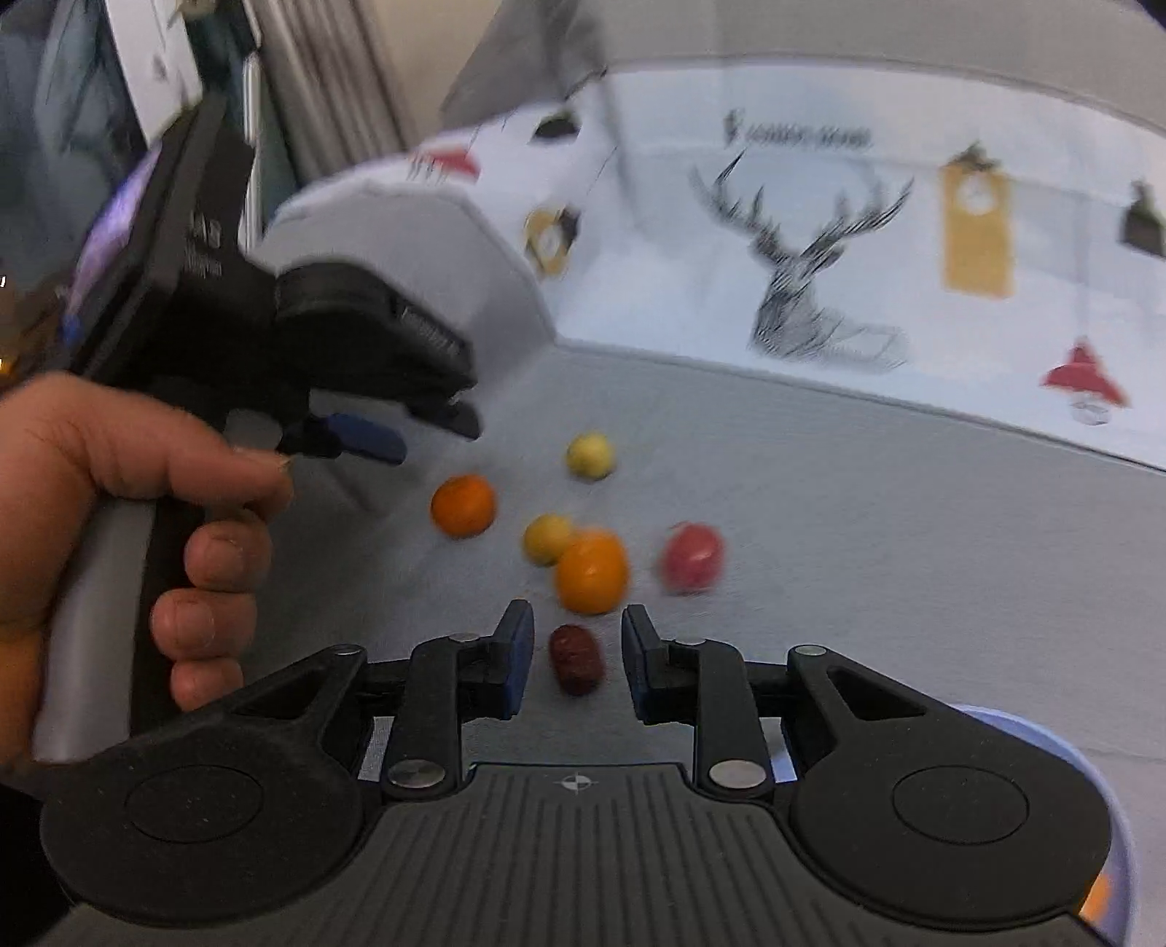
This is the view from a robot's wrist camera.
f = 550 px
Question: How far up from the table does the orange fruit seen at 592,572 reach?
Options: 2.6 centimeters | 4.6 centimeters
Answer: 2.6 centimeters

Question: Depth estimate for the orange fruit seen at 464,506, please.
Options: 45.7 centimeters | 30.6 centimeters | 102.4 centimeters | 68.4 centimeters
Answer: 30.6 centimeters

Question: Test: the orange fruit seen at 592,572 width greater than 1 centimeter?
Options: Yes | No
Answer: Yes

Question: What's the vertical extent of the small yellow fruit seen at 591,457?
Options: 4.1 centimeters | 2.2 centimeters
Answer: 2.2 centimeters

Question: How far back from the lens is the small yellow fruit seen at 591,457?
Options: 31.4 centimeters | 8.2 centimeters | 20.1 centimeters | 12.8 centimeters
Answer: 31.4 centimeters

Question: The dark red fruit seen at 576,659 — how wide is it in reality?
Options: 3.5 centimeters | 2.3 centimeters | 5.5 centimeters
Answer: 2.3 centimeters

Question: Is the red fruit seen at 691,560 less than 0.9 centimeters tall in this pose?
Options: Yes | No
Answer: No

